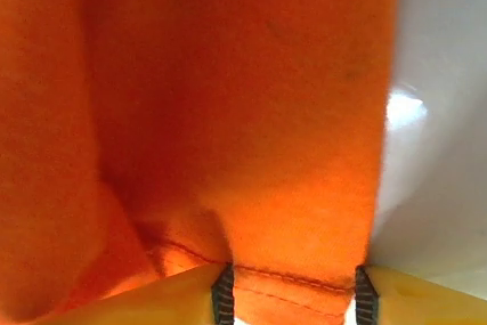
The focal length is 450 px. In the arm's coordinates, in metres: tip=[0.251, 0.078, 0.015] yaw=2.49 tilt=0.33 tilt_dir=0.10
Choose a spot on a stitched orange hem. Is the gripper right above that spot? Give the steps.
Stitched orange hem: at (292, 292)
Spot straight below the gripper: (300, 273)
Error right in the image ≈ -0.001 m
Error up in the image ≈ -0.006 m
Image right, in the arm's axes = (cos(yaw), sin(yaw)) = (cos(2.49), sin(2.49)) = (-0.795, 0.606)
Image up, in the arm's axes = (-sin(yaw), cos(yaw)) = (-0.606, -0.795)
Move = error right · image right + error up · image up = -0.001 · (-0.795, 0.606) + (-0.006) · (-0.606, -0.795) = (0.004, 0.004) m
New position = tip + move = (0.251, 0.078) + (0.004, 0.004) = (0.255, 0.082) m
Distance to move = √(0.004² + 0.004²) = 0.006 m
Lined up (within 0.02 m)? 0.006 < 0.02, so yes
